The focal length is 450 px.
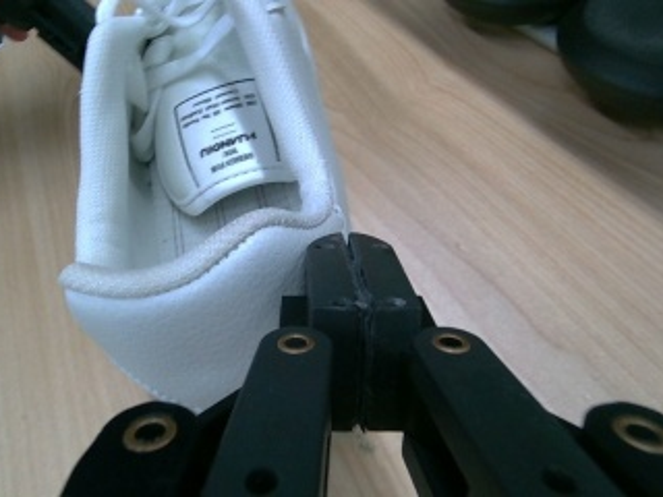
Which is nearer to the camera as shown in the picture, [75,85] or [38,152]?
[38,152]

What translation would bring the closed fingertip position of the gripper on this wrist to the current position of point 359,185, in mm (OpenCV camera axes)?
(9, -36, 98)

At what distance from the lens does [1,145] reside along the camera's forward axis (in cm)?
28.8

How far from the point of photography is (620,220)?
0.584 feet

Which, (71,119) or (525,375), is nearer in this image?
(525,375)

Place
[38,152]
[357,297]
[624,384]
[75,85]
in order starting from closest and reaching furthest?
1. [357,297]
2. [624,384]
3. [38,152]
4. [75,85]

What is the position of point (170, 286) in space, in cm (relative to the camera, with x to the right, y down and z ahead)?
(-3.4, 0.8, 9.5)

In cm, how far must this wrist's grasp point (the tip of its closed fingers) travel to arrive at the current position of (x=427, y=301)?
7.2

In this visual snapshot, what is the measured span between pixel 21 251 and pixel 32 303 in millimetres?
37

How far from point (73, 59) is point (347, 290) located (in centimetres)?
20.4

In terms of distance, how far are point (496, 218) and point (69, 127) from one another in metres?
0.265

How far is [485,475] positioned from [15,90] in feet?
1.305

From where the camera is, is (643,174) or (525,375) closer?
(525,375)

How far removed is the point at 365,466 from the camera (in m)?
0.148

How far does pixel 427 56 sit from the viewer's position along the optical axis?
0.250m

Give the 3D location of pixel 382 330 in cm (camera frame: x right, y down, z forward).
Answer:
(0.9, 1.4, 7.8)

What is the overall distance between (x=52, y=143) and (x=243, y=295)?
0.247m

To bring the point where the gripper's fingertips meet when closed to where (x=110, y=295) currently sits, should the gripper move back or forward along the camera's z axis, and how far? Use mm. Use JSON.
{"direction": "back", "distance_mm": 17}

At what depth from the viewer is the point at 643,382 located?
5.80 inches

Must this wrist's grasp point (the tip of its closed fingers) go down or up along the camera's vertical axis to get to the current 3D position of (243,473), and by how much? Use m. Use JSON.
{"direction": "down", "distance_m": 0.018}

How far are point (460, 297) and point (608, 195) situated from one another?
7.4cm

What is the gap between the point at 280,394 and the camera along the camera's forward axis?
6.0cm

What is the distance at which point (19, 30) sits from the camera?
21.2cm

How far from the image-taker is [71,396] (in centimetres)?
18.2

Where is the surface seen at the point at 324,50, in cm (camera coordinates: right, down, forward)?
(-0.5, -11.9, 27.0)

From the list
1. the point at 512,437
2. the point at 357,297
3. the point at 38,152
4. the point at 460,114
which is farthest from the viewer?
the point at 38,152

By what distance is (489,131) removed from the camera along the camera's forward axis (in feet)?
0.701
